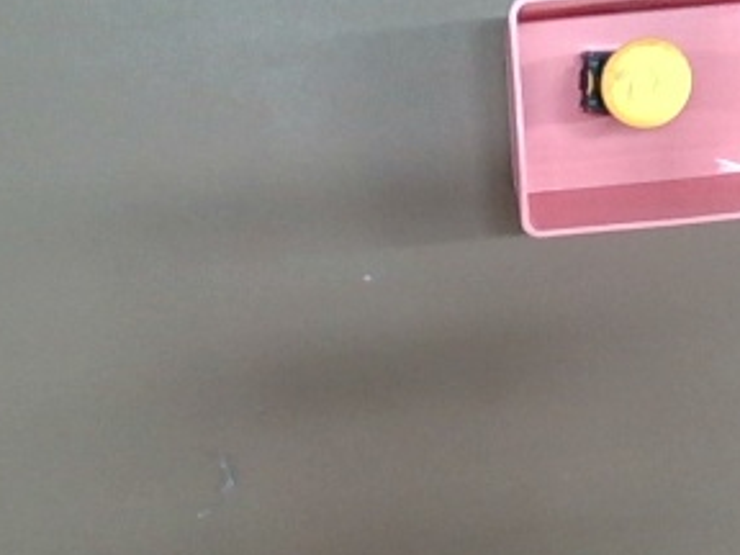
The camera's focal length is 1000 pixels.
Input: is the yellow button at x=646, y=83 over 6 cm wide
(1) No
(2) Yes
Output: 1
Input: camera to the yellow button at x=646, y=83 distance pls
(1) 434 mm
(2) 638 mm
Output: 1
